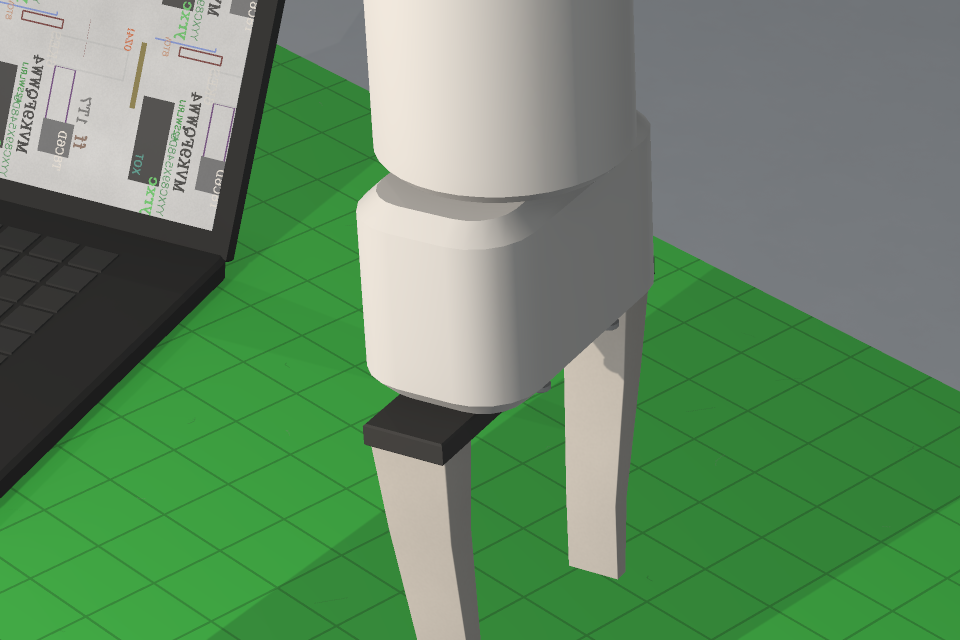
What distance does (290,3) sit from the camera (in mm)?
3318

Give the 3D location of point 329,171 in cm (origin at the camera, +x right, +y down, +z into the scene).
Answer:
(-6.9, -6.8, 160.8)

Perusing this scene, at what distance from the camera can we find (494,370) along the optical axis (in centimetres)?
82.1

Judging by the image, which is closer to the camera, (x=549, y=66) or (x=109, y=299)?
(x=549, y=66)

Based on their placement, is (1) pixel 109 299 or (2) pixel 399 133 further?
(1) pixel 109 299

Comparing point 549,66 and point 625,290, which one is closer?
point 549,66

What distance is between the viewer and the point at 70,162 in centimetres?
153.4

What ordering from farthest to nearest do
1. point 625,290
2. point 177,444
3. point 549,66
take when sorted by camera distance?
point 177,444 → point 625,290 → point 549,66

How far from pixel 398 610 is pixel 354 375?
0.168 m

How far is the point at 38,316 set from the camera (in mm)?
1460

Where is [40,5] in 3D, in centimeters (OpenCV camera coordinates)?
(-19.2, -13.8, 153.5)

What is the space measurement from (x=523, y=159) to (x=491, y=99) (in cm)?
1.7

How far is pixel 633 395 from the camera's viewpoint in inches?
35.86

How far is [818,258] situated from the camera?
293.5 cm

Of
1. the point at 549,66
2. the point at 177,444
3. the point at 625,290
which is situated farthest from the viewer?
the point at 177,444

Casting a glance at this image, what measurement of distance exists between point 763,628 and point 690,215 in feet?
5.555

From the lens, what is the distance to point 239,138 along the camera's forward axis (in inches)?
59.32

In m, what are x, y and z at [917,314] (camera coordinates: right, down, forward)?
(0.357, -0.004, 2.861)

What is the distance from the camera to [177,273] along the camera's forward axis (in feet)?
4.913

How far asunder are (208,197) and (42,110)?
0.088 meters

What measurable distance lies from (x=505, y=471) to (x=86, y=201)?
0.832ft

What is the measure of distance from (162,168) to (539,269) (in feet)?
2.362

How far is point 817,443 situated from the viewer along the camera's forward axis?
56.07 inches
